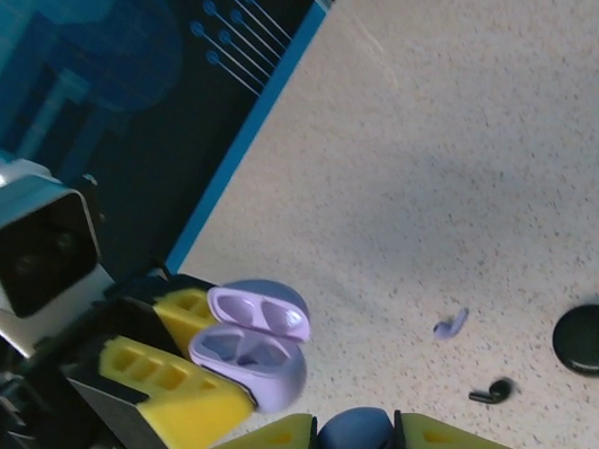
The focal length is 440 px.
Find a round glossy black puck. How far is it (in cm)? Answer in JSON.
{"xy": [592, 341], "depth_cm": 28.3}
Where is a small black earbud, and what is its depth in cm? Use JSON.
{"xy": [500, 389], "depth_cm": 32.2}
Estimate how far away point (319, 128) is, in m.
0.594
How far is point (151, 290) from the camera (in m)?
0.208
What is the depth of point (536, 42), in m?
0.422
